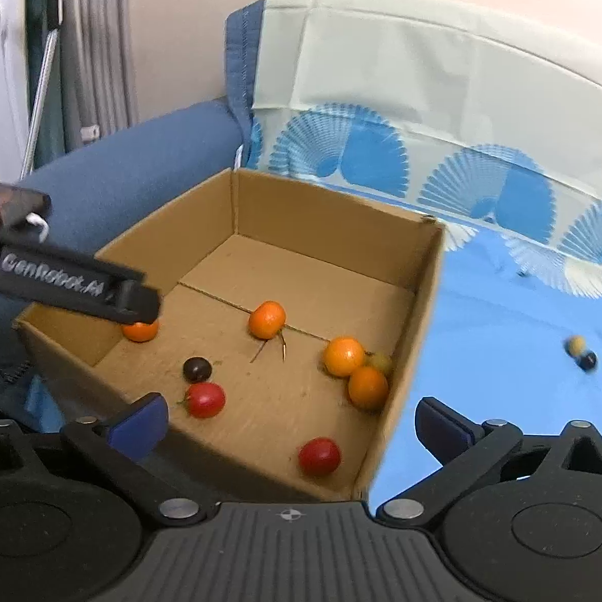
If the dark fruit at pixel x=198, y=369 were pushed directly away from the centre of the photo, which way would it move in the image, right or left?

left

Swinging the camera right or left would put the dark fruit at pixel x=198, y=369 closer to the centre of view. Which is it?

left

